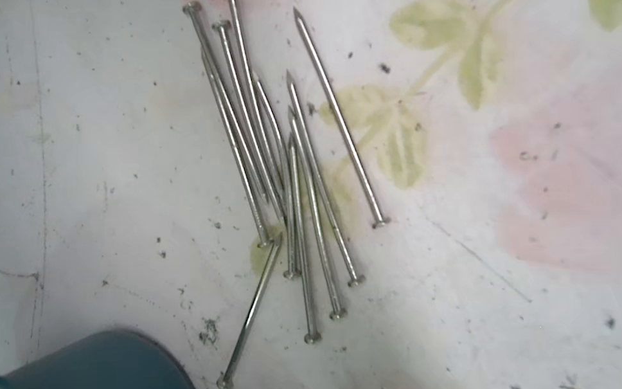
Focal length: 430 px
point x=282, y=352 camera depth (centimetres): 18
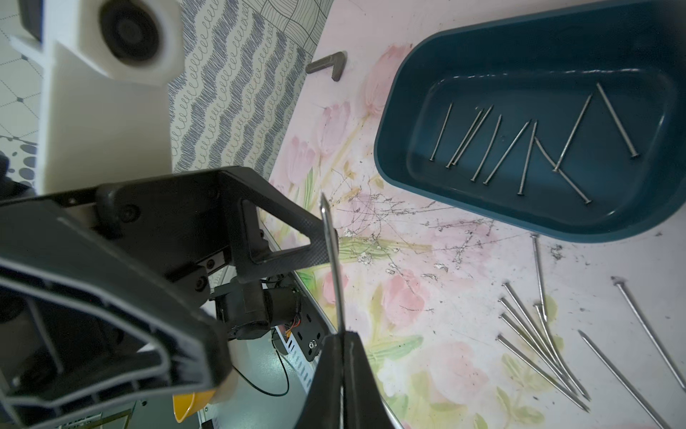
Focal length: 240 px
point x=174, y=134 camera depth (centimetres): 49
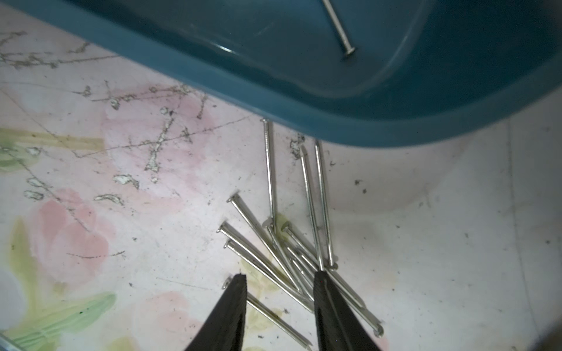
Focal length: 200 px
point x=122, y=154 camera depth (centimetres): 12
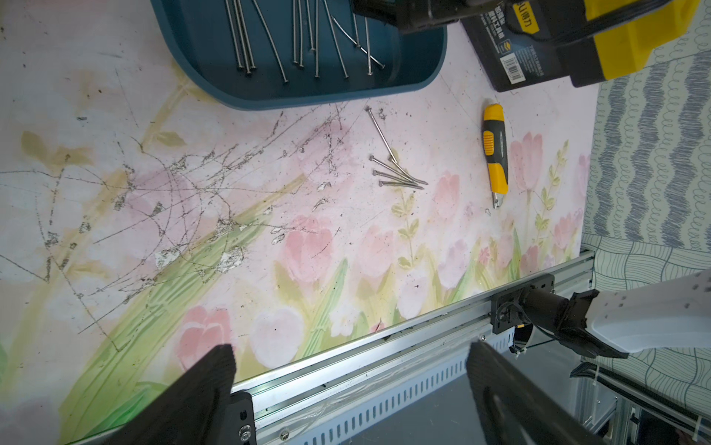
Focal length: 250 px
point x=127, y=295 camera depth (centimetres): 21
